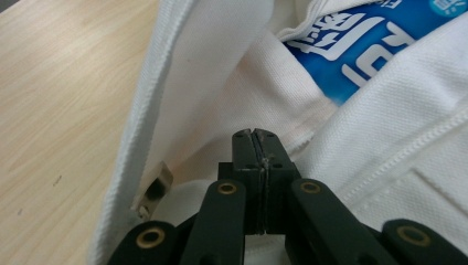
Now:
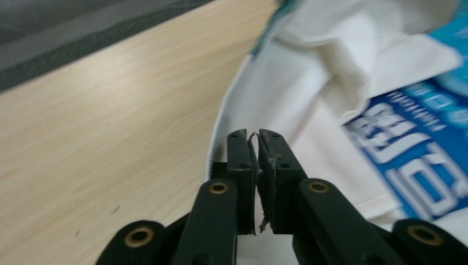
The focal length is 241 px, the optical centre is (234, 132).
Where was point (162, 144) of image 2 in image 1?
[100, 100]
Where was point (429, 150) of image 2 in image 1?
[386, 32]
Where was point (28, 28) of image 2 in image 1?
out of view
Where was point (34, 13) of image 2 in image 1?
out of view
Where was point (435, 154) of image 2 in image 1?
[391, 35]
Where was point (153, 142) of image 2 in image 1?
[90, 101]
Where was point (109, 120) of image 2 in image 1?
[36, 86]
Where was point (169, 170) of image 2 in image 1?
[111, 127]
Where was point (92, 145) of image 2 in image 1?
[20, 116]
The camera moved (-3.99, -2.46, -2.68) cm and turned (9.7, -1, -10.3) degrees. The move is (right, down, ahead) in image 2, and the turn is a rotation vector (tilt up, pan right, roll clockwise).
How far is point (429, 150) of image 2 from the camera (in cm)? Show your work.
In image 1: (386, 32)
Lens distortion: small
Without the rotation = (386, 32) rotated by (-9.7, 1, 10.3) degrees = (396, 104)
Parallax in y = 104 − 150 = -46 px
Pixels from centre = 104 − 132 = -28 px
Depth = (focal length × move down − pixels from centre × move ahead) ÷ parallax = (241 × (-2.46) − (-28) × (-2.68)) ÷ (-46) = (-592.86 − 75.04) ÷ (-46) = -667.9 ÷ (-46) = 14.5 cm
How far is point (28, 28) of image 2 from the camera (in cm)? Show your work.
In image 1: out of view, so can't triangulate
Depth by eye ≈ 128.4 cm
